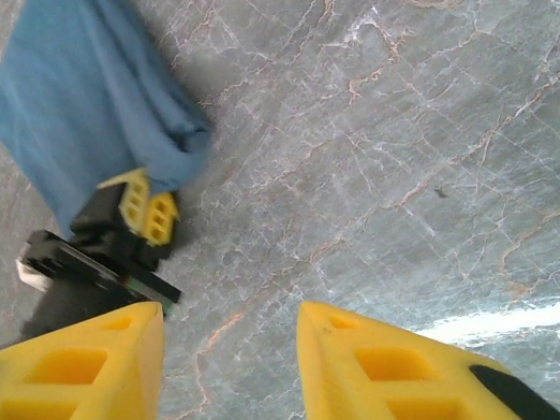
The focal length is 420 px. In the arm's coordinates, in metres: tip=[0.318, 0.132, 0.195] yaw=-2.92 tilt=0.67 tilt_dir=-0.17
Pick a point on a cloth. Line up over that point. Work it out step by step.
Cloth: pixel (87, 106)
Where the gripper would land: (416, 170)
Offset right in the picture ≈ -0.248 m
Offset up in the picture ≈ 0.025 m
Picture right, in the arm's axes = (cos(yaw), sin(yaw)) = (cos(-2.92), sin(-2.92)) = (-0.976, -0.220)
Picture up, in the arm's axes = (-sin(yaw), cos(yaw)) = (0.220, -0.976)
Move = offset right · picture right + offset up · picture up = -0.248 · (-0.976, -0.220) + 0.025 · (0.220, -0.976) = (0.248, 0.030) m
Goal = tip + move = (0.318, 0.132) + (0.248, 0.030) = (0.566, 0.162) m
Distance to move = √(0.248² + 0.030²) = 0.250 m
Lined up to begin with (within 0.02 m)? 0.250 ≥ 0.02, so no
